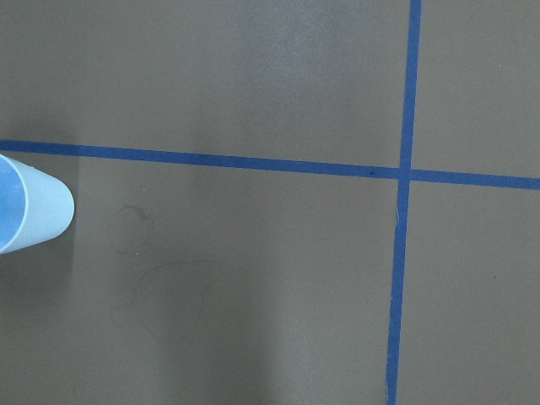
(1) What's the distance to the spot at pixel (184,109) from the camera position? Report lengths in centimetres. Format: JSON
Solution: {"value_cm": 35.2}
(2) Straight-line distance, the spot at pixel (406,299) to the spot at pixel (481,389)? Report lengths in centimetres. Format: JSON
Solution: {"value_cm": 10.2}
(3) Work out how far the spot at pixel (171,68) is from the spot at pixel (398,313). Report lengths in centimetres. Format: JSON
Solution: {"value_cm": 29.9}
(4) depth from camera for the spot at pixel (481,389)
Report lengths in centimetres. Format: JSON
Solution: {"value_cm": 33.9}
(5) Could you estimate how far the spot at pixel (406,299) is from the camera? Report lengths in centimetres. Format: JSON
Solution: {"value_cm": 34.3}
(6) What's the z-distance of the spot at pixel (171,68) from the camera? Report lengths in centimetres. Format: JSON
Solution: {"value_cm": 35.4}
